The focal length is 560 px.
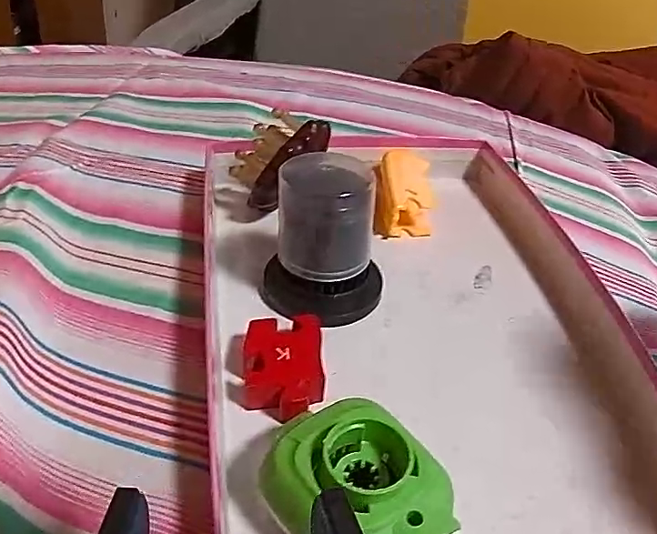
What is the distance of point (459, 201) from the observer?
353 mm

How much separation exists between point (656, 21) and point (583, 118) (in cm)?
59.3

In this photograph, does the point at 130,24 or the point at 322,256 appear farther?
the point at 130,24

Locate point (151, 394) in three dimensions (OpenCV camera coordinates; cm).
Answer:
(-7.2, 5.2, 21.7)

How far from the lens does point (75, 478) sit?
180 millimetres

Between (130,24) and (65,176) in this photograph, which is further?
(130,24)

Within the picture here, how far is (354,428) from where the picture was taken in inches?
6.61

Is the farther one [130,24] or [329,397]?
[130,24]

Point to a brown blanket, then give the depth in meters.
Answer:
[651,102], 0.494 meters

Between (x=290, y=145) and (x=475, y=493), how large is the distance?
0.19 meters

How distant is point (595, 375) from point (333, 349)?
0.420 ft

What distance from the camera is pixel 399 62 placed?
3.231ft

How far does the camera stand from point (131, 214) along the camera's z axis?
320 mm

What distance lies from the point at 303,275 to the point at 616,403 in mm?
156

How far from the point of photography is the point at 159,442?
19.9 centimetres

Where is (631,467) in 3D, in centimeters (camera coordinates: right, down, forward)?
(13.5, 7.9, 20.6)

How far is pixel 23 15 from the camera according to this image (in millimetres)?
976

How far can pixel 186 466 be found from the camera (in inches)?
7.54
